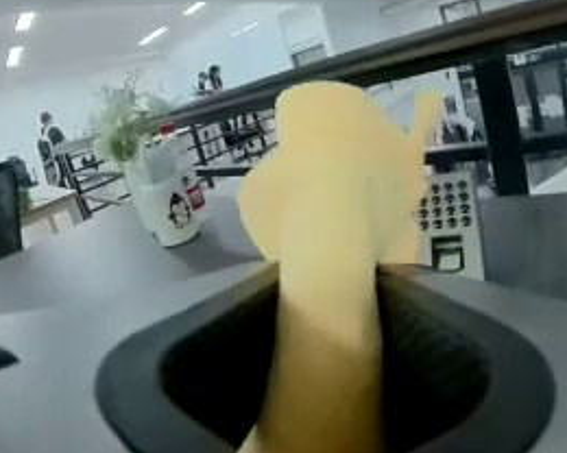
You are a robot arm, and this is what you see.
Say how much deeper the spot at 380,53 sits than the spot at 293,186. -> 40.0 cm
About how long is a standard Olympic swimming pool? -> A standard Olympic swimming pool is 50 metres long.
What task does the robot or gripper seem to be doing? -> It seems to be handling a pale yellow object above a grey tabletop.
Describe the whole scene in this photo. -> A large pale yellow object fills the middle of the view, in front of a dark rounded frame over a grey table. A white container with a cartoon penguin and some greenery stand to the left. Behind them is a bright room with ceiling lights, dark railings and a few people.
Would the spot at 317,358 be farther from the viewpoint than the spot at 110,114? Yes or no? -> no
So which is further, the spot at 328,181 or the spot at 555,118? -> the spot at 555,118
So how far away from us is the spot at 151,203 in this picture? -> 63.7 cm
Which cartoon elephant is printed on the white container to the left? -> It's a penguin, not an elephant.
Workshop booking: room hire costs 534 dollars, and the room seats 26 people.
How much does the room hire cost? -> The room hire costs 534 dollars.
